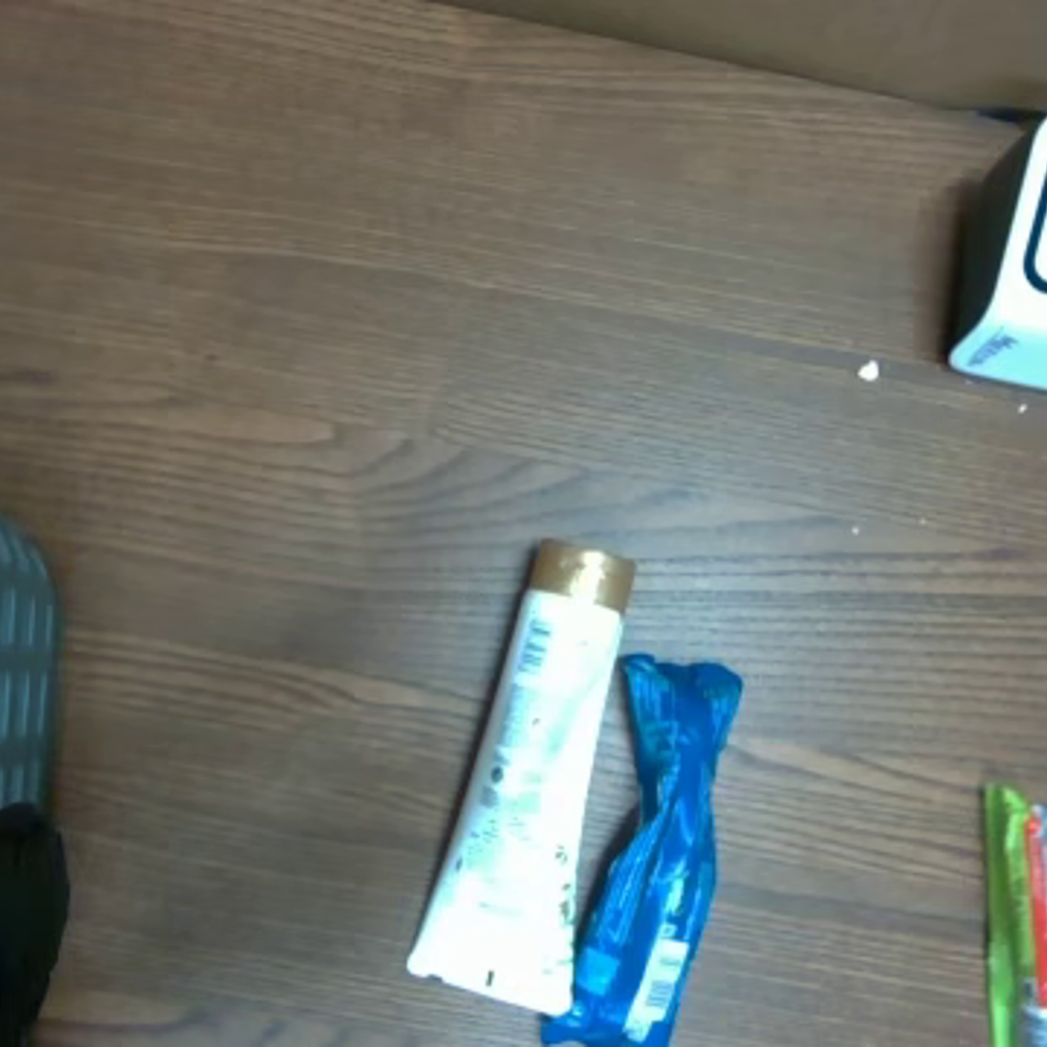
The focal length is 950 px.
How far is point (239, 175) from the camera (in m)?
0.507
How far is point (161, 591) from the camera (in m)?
0.467
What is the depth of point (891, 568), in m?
0.499
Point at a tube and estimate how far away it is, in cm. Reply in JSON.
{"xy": [492, 946], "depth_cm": 43.3}
